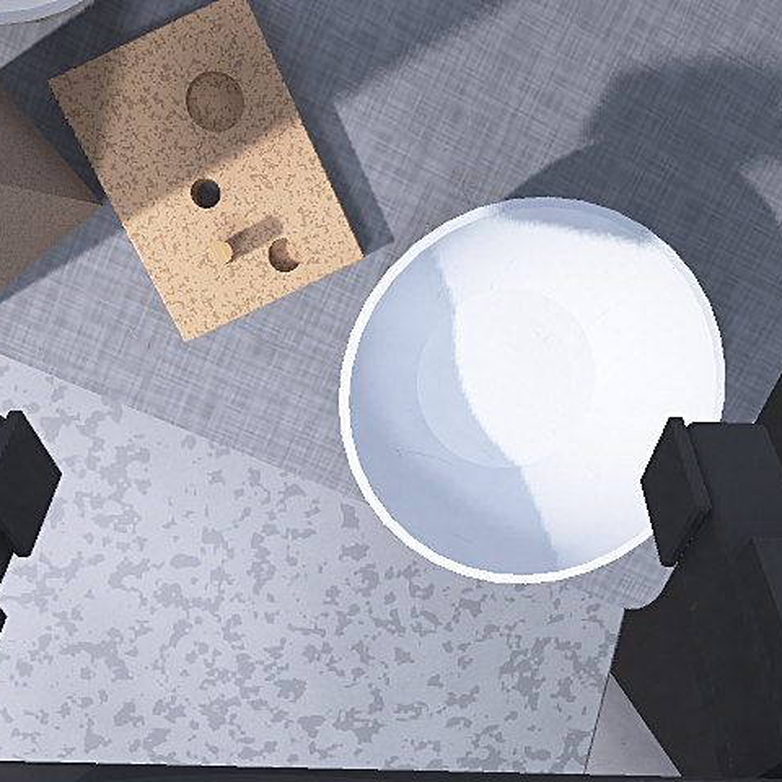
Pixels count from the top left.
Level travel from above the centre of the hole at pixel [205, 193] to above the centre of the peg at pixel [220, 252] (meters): 0.020
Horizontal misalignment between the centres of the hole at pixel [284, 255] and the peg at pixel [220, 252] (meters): 0.019
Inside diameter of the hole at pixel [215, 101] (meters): 0.019
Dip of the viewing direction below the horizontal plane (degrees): 77
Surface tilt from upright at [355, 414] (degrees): 21
